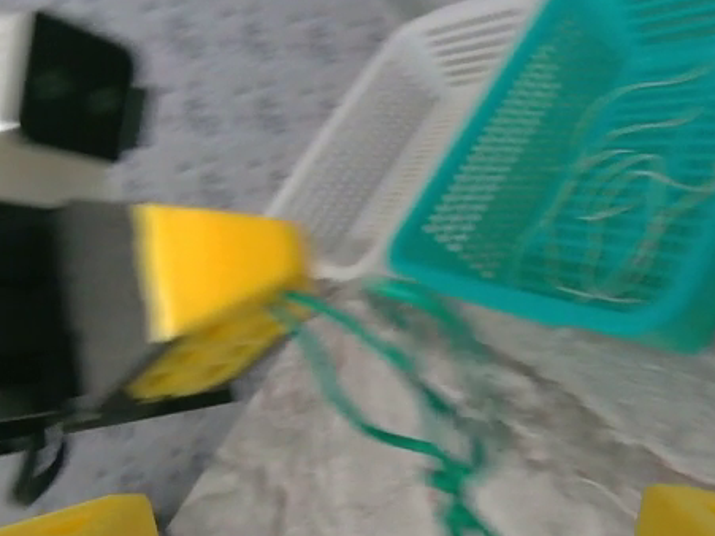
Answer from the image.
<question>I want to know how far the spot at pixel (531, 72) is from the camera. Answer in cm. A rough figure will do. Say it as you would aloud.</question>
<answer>fifty-five centimetres</answer>
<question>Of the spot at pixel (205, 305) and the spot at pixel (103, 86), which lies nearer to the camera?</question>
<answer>the spot at pixel (205, 305)</answer>
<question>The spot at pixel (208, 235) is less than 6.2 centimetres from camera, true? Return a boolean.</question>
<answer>false</answer>
